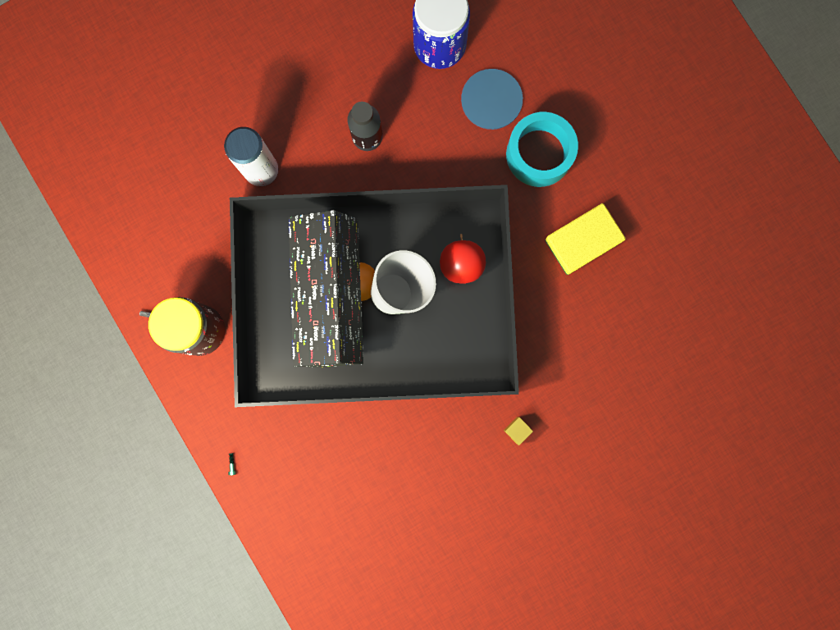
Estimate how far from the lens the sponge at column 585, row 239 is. ~124cm
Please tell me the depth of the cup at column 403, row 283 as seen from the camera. ~122cm
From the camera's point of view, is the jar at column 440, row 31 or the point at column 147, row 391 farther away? The point at column 147, row 391
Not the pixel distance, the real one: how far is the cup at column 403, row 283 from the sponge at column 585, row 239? ~28cm
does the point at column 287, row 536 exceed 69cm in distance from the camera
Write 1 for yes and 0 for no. 1
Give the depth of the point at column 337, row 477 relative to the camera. ~124cm
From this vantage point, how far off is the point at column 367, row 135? ~121cm
